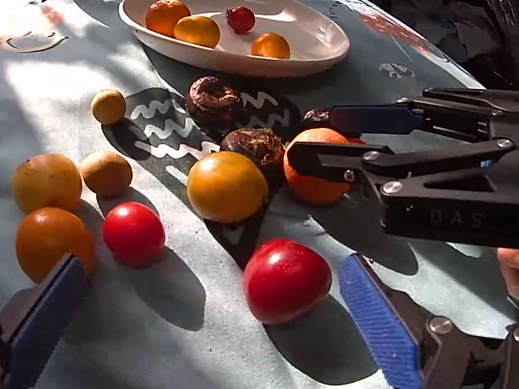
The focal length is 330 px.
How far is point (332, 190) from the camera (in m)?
0.19
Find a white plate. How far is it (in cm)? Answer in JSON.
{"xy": [318, 43], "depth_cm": 36.9}
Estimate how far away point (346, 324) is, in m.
0.14
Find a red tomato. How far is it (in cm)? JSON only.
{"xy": [134, 238], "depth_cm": 14.7}
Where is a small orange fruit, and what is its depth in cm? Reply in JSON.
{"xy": [47, 233], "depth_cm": 12.7}
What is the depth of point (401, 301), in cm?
7.7
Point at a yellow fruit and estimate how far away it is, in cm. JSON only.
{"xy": [227, 189], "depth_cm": 16.2}
